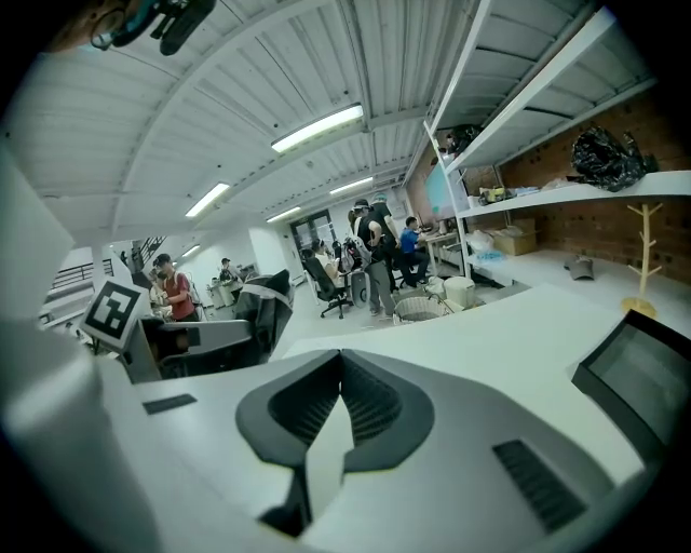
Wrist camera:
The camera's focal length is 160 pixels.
**The surface at column 374, row 179 — depth in feet? Number only.**
14.0

**Depth estimate for the surface at column 289, row 338, please. (in feet) Number only.**
7.1

**Find the distance between the surface at column 267, row 283 and the camera. (in feet) Number only.**
0.7

**If you stretched a string from the surface at column 289, row 338 straight to the surface at column 234, row 143, how long would it be in feet? Number only.**
9.6

**Distance from the surface at column 433, row 268 to the surface at column 374, row 179 in feet? Number only.**
10.7

